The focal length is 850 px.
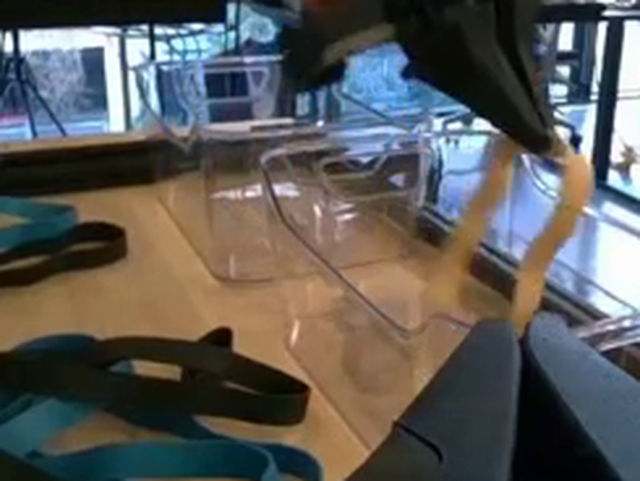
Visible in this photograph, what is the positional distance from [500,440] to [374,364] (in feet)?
1.27

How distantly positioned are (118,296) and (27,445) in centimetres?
18.8

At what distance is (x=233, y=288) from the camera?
1.868 feet

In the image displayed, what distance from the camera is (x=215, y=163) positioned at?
592mm

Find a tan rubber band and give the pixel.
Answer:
(539, 207)

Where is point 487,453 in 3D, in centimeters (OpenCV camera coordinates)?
(1.4, 1.7, 6.8)

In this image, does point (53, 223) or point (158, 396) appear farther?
point (53, 223)

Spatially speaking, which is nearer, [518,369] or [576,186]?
[518,369]

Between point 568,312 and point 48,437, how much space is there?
28.9cm

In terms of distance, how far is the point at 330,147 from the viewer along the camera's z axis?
1.992 feet

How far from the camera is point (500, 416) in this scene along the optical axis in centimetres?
7.4

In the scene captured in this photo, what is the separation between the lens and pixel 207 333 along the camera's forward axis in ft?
1.68

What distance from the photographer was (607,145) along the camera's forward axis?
3517 millimetres

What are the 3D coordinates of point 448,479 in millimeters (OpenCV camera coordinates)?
(10, 18, 64)

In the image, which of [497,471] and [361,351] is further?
[361,351]

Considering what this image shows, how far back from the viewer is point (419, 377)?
0.45m

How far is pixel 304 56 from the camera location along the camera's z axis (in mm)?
370

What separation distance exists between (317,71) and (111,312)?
238 mm
